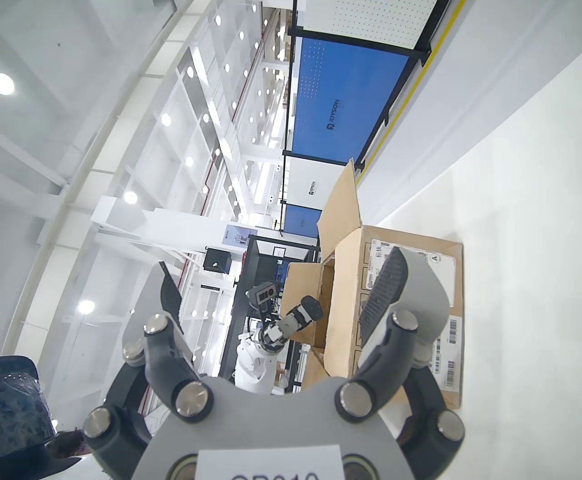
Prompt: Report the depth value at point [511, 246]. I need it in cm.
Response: Around 23.2 centimeters

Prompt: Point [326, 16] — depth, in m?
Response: Around 1.650 meters

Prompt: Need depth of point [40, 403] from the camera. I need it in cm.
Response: Around 39.8 centimeters

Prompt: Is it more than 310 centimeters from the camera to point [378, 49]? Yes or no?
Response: No

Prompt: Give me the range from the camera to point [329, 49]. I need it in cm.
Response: Around 186.7 centimeters

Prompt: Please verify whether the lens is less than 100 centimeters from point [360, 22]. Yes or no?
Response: No

